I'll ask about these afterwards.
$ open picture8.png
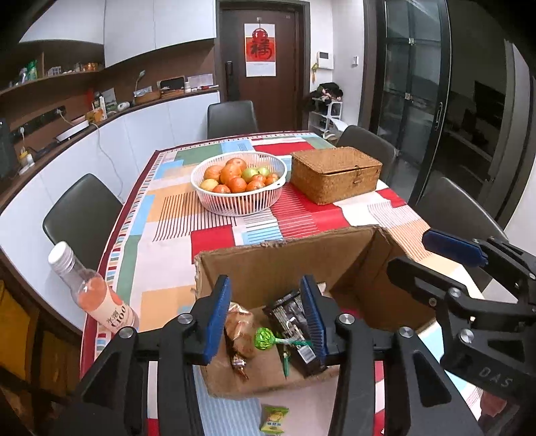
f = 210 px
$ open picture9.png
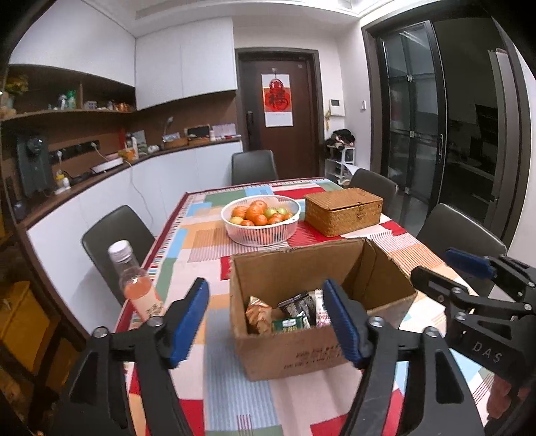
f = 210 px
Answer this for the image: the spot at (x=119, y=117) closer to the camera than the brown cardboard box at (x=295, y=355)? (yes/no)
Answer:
No
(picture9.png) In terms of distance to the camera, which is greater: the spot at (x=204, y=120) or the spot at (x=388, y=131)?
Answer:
The spot at (x=204, y=120)
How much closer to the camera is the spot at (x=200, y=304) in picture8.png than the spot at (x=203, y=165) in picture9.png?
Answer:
174.6 centimeters
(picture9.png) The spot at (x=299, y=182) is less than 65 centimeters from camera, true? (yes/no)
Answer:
No
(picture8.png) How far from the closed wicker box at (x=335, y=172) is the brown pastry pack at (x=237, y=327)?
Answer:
Approx. 40.7 centimeters
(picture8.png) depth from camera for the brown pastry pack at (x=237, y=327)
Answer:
Approx. 22.5 centimeters
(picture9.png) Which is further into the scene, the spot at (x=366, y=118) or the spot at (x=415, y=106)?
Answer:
The spot at (x=366, y=118)
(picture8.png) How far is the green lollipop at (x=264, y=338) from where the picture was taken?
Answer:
Approx. 23.9 centimeters
